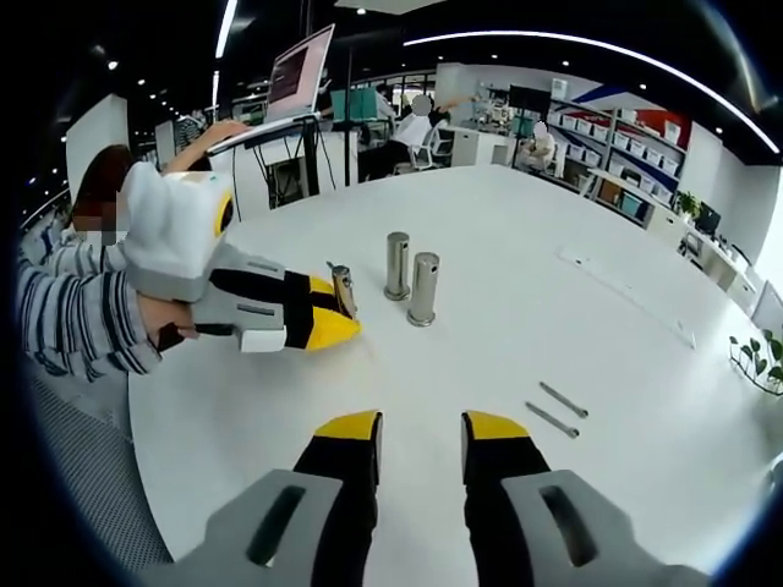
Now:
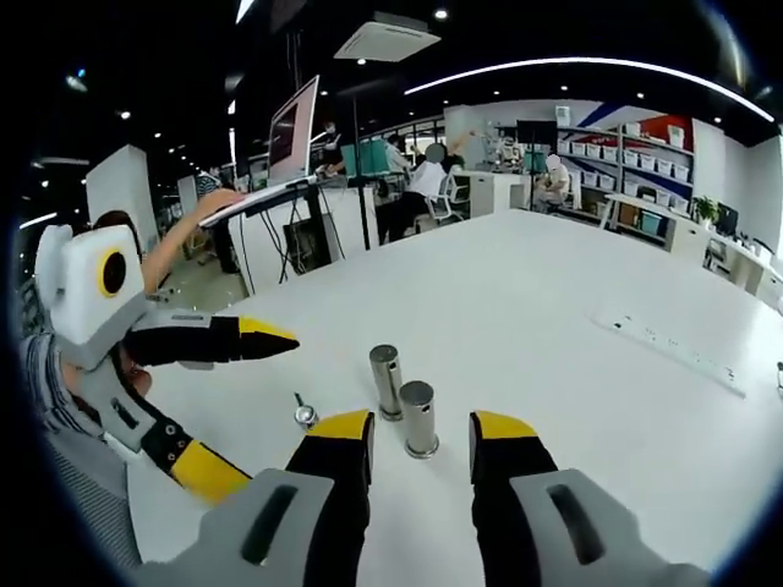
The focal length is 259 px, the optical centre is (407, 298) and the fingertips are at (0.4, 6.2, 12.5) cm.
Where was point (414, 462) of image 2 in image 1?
[414, 329]
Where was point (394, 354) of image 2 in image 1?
[406, 238]
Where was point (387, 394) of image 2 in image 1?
[395, 274]
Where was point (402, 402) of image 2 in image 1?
[409, 280]
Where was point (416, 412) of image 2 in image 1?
[423, 273]
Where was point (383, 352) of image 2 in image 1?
[397, 237]
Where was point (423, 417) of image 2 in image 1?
[428, 285]
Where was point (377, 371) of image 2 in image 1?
[391, 252]
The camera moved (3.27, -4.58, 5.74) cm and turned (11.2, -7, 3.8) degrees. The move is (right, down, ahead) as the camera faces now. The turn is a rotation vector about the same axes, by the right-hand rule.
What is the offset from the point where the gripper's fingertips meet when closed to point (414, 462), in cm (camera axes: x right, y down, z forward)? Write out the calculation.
In image 1: (414, 329)
Lens distortion: too large to triangulate
Depth ≈ 15.7 cm
Right of the camera ≈ 0.5 cm
Down from the camera ≈ 11.6 cm
Offset = (right, down, depth) − fingertips = (0.5, 11.6, 15.7) − (0.4, 6.2, 12.5) = (0.1, 5.4, 3.2) cm
Would the fingertips close on that exact spot? no
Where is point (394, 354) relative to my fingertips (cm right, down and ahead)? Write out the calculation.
In image 1: (406, 238)
Lens distortion: small
Without the rotation = (406, 238) rotated by (-11.2, 7, -3.8) degrees = (435, 289)
Shift in y = 289 − 354 = -65 px
Pixels from centre = 289 − 298 = -9 px
Depth = (focal length × move down − pixels from centre × move ahead) ÷ shift = (259 × (-4.58) − (-9) × 5.74) ÷ (-65) = (-1186.22 − (-51.66)) ÷ (-65) = -1134.56 ÷ (-65) = 17.5 cm
Right of the camera = (x − centre x) × depth ÷ focal length = (394 − 407) × 17.5 ÷ 259 = -0.9 cm
Down from the camera = (y − centre y) × depth ÷ focal length = (354 − 298) × 17.5 ÷ 259 = 3.8 cm
Offset = (right, down, depth) − fingertips = (-0.9, 3.8, 17.5) − (0.4, 6.2, 12.5) = (-1.3, -2.4, 5.0) cm
Would the fingertips close on that exact spot? no
